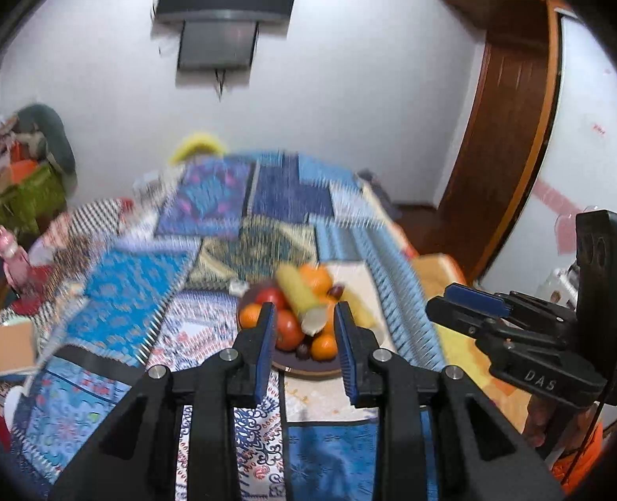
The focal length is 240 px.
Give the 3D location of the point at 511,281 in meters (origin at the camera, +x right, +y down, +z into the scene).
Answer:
(1.147, 0.178, 1.001)

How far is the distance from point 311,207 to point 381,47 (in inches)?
55.85

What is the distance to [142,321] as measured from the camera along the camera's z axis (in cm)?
27.1

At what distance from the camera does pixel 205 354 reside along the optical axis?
261mm

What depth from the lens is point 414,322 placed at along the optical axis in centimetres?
35.8

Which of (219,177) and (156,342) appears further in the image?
(219,177)

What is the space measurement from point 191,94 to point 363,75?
3.449 feet

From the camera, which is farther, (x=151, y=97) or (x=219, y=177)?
(x=151, y=97)

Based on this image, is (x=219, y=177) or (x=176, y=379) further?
(x=219, y=177)

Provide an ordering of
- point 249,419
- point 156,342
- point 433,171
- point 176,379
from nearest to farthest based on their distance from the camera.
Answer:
1. point 176,379
2. point 249,419
3. point 156,342
4. point 433,171

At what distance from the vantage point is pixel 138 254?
16.03 inches

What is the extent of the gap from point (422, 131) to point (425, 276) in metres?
1.758

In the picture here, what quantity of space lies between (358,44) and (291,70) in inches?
19.06

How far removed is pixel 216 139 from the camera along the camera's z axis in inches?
47.98

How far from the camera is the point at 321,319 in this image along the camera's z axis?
0.268 meters

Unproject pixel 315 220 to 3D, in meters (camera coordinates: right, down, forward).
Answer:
(0.015, -0.069, 0.547)

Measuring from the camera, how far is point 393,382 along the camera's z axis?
0.207ft

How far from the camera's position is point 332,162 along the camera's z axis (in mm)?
1588

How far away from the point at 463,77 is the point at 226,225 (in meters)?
2.296

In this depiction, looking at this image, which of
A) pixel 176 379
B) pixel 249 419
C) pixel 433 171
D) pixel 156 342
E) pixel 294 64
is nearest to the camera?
pixel 176 379

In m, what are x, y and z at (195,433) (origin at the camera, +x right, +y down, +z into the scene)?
(-0.028, 0.046, 0.043)

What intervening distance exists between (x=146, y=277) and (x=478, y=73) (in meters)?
2.600

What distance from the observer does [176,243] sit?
1.447 ft
